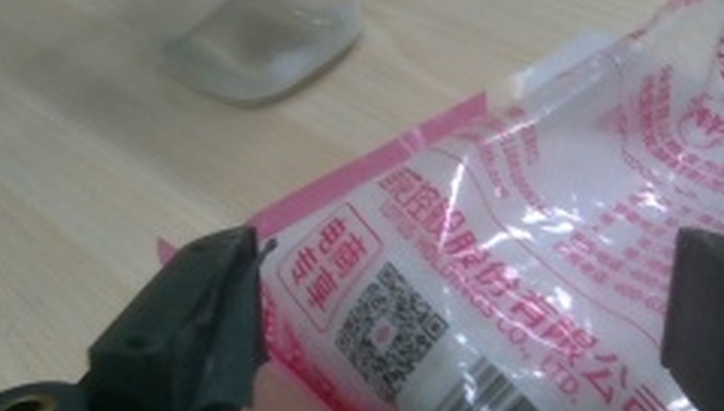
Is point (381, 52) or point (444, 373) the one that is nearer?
point (444, 373)

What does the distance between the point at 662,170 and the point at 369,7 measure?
0.165 meters

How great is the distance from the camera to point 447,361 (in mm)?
115

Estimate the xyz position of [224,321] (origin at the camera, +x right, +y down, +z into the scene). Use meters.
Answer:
(-0.017, 0.015, 0.084)

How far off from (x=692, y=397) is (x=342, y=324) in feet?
0.218

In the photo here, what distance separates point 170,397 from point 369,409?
6.9 centimetres

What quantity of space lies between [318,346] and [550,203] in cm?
5.8

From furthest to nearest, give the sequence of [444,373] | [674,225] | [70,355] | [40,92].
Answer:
[40,92] → [70,355] → [674,225] → [444,373]

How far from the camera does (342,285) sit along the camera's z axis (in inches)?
5.40

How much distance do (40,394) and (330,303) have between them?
0.246 ft

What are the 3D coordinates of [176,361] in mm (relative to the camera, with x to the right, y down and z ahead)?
(-19, 16, 68)

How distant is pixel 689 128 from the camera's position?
162mm

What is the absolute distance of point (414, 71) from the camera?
0.251 meters

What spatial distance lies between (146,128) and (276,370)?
11.3 cm

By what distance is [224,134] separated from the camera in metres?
0.234

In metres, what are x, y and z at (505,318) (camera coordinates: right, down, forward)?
(0.026, 0.021, 0.117)

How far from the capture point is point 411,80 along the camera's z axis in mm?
247

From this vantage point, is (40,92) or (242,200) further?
(40,92)

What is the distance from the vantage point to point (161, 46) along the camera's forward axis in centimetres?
24.5

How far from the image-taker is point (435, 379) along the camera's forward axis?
0.378ft

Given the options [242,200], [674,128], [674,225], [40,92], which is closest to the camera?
[674,225]

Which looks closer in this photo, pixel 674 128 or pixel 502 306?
pixel 502 306

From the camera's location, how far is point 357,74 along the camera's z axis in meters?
0.252
